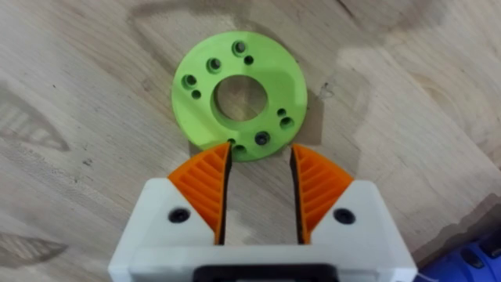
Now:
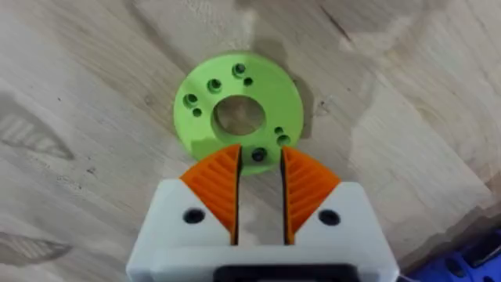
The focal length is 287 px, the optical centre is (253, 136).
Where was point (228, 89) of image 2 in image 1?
[229, 69]
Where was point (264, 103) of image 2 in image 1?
[265, 84]
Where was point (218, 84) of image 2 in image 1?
[218, 64]
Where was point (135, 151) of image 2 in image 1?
[132, 140]
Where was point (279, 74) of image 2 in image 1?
[280, 50]
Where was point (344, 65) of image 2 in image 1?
[348, 43]
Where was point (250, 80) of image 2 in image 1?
[250, 58]
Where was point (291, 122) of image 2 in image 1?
[295, 105]
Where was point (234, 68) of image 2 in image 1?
[234, 46]
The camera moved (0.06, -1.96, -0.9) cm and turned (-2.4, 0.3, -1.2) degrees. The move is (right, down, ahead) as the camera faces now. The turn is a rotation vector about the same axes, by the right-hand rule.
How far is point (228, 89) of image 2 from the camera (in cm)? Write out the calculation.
In image 1: (229, 69)
Lens distortion: small
Without the rotation = (229, 69) rotated by (2.4, -0.3, 1.2) degrees = (229, 56)
Disparity in y = 56 − 89 = -33 px
Pixels from centre = 56 − 136 = -80 px
Depth = (focal length × move down − pixels from centre × move ahead) / disparity = (287 × (-1.96) − (-80) × (-0.9)) / (-33) = (-562.52 − 72) / (-33) = -634.52 / (-33) = 19.2 cm
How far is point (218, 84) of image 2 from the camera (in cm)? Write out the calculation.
In image 1: (218, 64)
Lens distortion: small
Without the rotation = (218, 64) rotated by (2.4, -0.3, 1.2) degrees = (218, 50)
Disparity in y = 50 − 84 = -34 px
Pixels from centre = 50 − 136 = -86 px
Depth = (focal length × move down − pixels from centre × move ahead) / disparity = (287 × (-1.96) − (-86) × (-0.9)) / (-34) = (-562.52 − 77.4) / (-34) = -639.92 / (-34) = 18.8 cm
